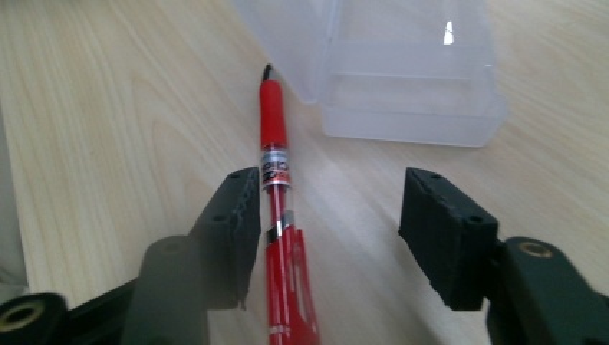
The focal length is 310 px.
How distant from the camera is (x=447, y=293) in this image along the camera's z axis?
0.07 meters

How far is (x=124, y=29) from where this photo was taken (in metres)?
0.21

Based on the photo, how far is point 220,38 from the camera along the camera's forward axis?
190 mm

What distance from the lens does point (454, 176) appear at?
0.421 feet

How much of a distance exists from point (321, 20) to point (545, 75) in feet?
0.40

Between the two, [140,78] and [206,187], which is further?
[140,78]

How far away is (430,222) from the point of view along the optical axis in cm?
8.1

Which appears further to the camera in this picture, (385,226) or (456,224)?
(385,226)

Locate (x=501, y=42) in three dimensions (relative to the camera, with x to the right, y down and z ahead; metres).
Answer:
(0.106, -0.070, 0.165)

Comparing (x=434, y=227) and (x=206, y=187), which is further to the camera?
(x=206, y=187)

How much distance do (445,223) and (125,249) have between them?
120 mm

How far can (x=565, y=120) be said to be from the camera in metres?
0.14

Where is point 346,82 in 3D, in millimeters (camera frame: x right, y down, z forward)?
(23, -47, 161)

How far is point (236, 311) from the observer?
11.0 cm

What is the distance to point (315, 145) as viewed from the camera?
143mm

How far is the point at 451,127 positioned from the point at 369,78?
0.05 m

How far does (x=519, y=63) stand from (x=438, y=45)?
0.04m

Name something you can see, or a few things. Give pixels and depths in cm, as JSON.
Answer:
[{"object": "case", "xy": [402, 65], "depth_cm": 16.3}, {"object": "pen", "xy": [277, 178], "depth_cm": 12.7}]
